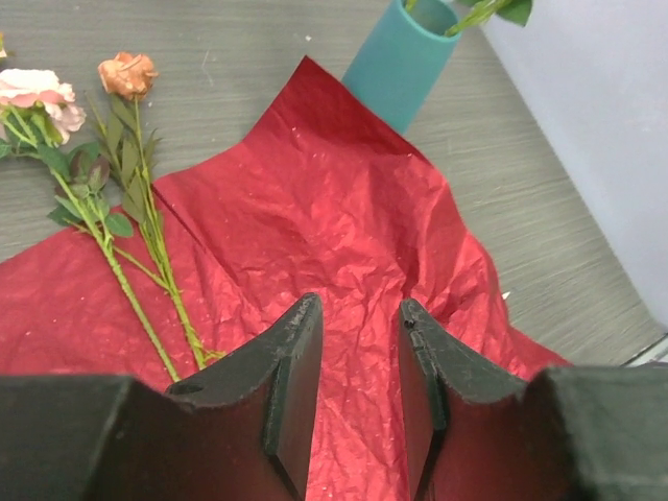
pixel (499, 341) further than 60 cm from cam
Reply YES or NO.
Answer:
NO
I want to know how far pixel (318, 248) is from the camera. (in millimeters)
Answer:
~495 mm
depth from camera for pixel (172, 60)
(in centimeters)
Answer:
~54.7 cm
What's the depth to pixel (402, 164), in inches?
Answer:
~19.1 in
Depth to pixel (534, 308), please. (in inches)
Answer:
~23.3 in
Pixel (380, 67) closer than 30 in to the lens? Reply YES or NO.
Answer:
YES
